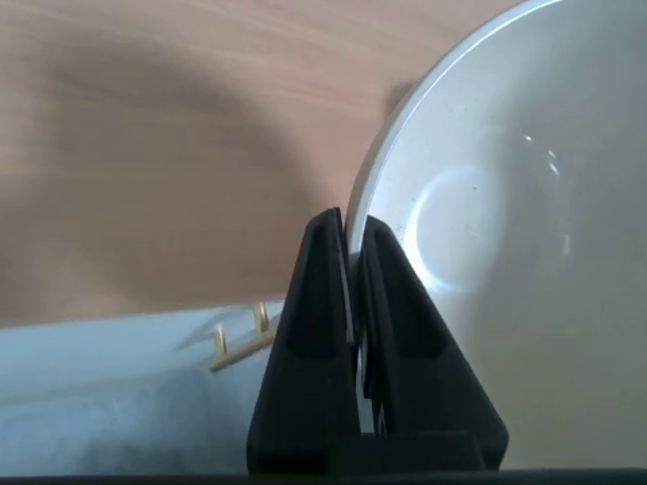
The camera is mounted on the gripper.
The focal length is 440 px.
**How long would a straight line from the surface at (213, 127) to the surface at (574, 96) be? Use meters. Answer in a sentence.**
I get 0.166 m.

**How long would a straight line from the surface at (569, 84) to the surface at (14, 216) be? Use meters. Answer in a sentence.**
I get 0.200 m.

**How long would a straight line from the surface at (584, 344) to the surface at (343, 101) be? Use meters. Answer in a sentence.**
I get 0.212 m.

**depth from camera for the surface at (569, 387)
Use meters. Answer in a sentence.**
It's about 0.156 m away.

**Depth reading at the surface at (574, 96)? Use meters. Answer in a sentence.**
That's 0.145 m.

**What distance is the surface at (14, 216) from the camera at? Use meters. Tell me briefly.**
Close to 0.160 m.

